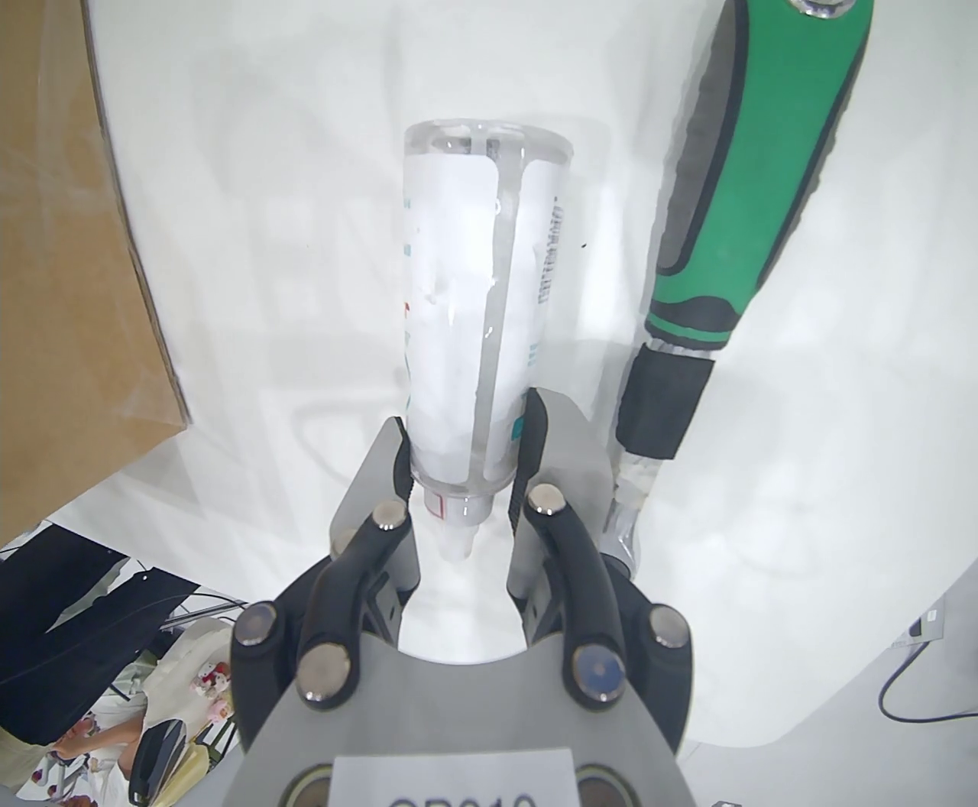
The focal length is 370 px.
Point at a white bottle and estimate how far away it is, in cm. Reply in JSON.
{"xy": [484, 186], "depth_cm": 7.2}
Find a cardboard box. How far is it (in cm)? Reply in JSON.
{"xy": [89, 393], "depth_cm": 15.6}
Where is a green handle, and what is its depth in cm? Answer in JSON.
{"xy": [779, 76], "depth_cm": 5.9}
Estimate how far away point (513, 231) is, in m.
0.077
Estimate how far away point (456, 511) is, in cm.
11.7
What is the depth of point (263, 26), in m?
0.101
